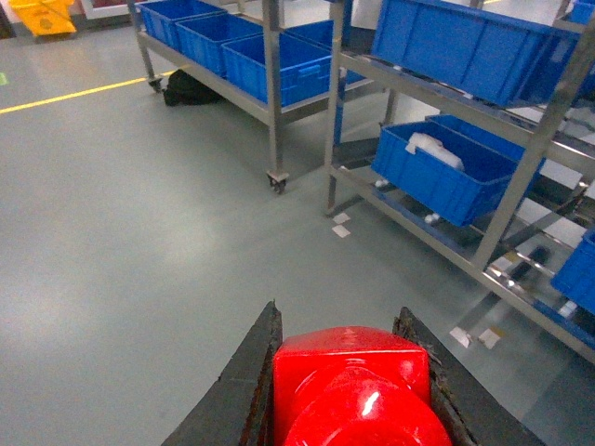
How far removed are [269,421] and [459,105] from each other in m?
0.96

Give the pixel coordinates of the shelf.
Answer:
(521, 177)

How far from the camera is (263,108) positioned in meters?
1.51

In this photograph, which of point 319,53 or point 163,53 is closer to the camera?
point 319,53

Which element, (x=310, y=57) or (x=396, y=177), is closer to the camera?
(x=396, y=177)

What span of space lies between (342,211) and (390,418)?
1579 millimetres

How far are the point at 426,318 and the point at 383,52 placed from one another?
847 mm

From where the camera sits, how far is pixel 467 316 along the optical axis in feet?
4.10

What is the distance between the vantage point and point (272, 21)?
1.22 m

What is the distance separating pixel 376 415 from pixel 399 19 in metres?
1.15

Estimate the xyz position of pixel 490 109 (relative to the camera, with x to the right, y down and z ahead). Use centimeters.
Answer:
(43.8, -29.1, 86.2)

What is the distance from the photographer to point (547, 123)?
75.5 centimetres

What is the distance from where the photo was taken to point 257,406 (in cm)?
7.1

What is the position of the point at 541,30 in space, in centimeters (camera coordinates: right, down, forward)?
(49.0, -41.9, 75.6)

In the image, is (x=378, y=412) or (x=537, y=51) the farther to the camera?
(x=537, y=51)

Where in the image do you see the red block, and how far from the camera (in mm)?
(353,385), 65 mm

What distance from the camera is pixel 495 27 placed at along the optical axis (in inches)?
32.37

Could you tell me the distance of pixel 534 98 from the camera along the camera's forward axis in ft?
3.03

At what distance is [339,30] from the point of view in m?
1.09
